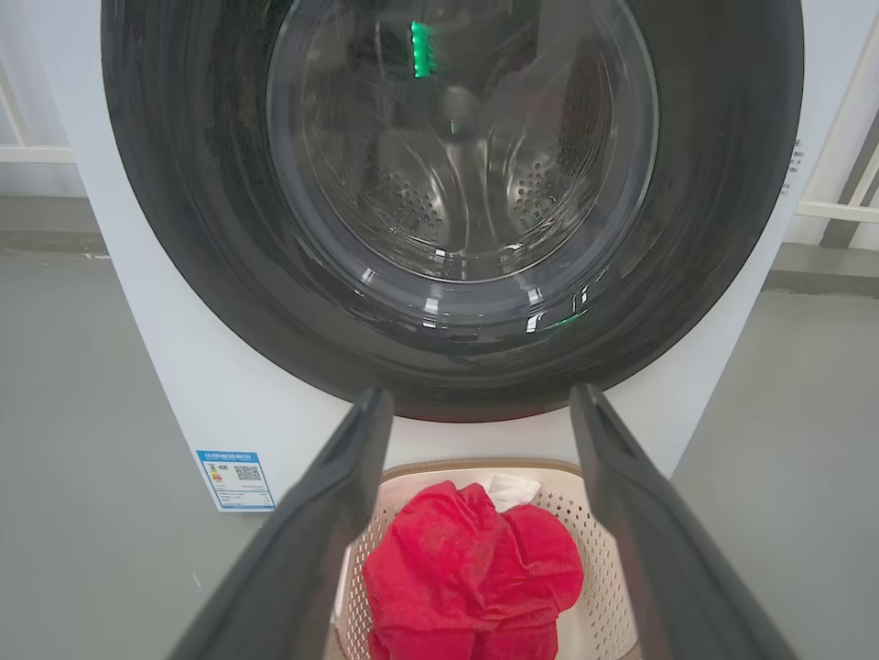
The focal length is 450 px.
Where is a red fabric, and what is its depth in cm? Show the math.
Position in the image: (473, 576)
Edges: (363, 570), (582, 570)
Apparent span = 582 − 363 = 219 px
Actual span ≈ 22.9 cm
Depth = focal length × actual span / apparent span = 450 × 22.9 / 219 = 47.1 cm
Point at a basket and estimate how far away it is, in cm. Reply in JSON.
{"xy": [595, 624], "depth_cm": 46.1}
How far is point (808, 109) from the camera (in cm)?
35.0
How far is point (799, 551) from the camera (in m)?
0.627
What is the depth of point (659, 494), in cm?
6.9
